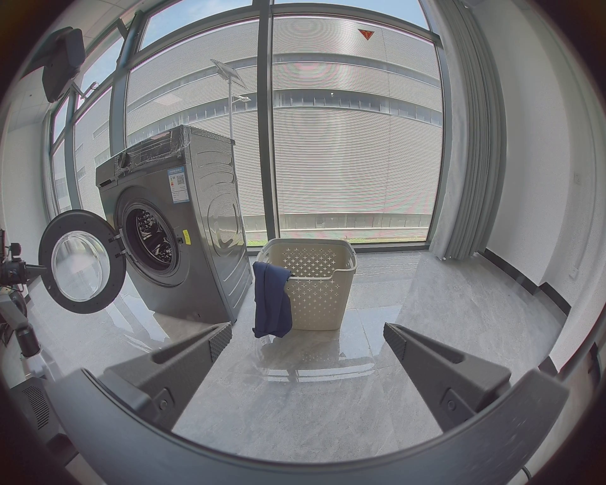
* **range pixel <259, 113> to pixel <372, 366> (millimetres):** 1419
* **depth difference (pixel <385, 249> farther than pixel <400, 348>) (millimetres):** 1265
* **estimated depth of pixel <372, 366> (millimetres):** 509
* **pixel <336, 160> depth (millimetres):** 1106
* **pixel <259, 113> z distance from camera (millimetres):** 834
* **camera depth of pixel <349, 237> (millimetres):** 1376
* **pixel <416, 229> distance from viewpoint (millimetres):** 1360
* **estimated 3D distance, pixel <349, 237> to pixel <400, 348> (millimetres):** 1343
